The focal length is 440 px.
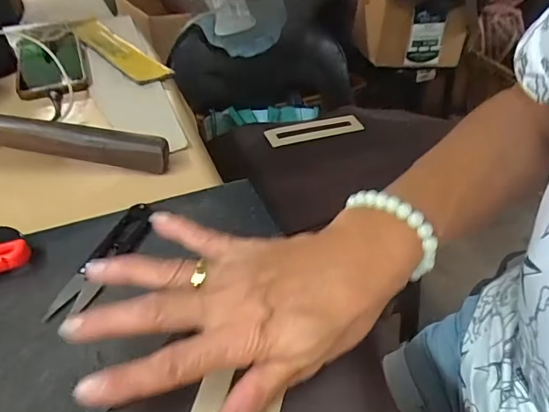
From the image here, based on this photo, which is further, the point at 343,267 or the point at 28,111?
the point at 28,111

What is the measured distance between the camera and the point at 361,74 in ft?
5.489

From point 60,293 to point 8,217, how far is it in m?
0.166

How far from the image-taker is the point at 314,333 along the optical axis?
197 mm

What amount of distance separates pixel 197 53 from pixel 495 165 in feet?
2.214

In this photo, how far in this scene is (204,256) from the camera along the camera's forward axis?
24.2cm

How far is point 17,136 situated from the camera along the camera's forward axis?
388 mm

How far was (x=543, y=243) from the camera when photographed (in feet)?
0.669

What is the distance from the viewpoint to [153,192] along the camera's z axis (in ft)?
1.329

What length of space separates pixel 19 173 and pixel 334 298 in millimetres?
347

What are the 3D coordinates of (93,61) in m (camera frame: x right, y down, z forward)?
(-0.242, -0.190, 0.641)

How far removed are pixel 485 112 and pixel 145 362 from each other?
0.258m

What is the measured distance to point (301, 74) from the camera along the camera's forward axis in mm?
993

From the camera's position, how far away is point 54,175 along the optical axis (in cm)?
41.7

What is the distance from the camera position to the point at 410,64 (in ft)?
5.610

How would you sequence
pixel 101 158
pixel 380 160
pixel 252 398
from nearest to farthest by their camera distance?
pixel 252 398
pixel 101 158
pixel 380 160

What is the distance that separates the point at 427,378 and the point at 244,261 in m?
0.232

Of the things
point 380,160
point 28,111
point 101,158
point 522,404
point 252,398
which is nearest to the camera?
point 252,398

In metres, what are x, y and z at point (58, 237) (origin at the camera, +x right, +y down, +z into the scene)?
(-0.148, 0.024, 0.315)

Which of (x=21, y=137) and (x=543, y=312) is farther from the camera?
(x=21, y=137)

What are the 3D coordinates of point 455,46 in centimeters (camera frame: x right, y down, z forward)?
(71.6, -61.7, 177.7)

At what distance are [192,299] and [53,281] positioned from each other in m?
0.114
